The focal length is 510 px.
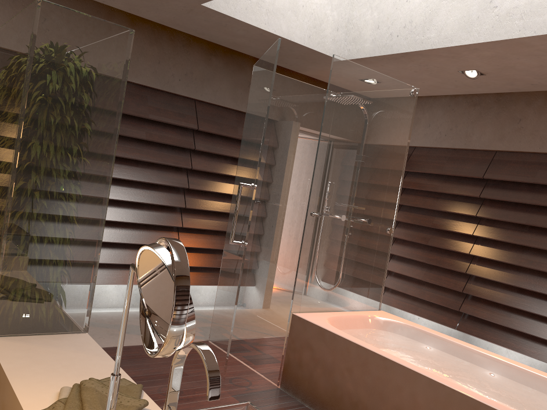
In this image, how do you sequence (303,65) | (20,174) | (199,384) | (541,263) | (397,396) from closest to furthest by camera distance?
(20,174)
(397,396)
(199,384)
(541,263)
(303,65)

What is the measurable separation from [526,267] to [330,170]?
2.36 metres

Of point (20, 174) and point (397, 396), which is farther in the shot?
point (397, 396)

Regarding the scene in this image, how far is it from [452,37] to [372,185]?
3.97ft

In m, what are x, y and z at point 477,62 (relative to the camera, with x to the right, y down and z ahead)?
(1.58, -1.10, 3.98)

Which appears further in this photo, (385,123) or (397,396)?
(385,123)

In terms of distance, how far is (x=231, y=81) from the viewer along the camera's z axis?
5.15 meters

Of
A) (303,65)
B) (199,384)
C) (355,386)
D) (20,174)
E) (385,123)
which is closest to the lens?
(20,174)

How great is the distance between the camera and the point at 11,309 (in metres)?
1.85

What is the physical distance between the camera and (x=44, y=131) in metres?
1.84

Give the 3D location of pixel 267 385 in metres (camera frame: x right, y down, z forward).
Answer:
(-0.04, 1.18, 3.37)

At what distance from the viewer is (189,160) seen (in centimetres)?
494

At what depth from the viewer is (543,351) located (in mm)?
4437

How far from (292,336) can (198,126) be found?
7.87 feet

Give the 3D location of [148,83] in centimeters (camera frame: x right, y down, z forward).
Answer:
(-113, -110, 463)

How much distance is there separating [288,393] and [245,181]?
4.67 feet

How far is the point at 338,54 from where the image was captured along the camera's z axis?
455cm

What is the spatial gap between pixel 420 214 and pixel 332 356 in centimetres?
296

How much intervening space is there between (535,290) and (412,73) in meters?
2.20

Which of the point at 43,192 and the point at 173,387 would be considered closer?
the point at 173,387

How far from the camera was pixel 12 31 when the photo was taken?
6.81ft

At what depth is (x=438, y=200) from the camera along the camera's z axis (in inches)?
214

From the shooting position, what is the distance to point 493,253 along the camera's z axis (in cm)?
487
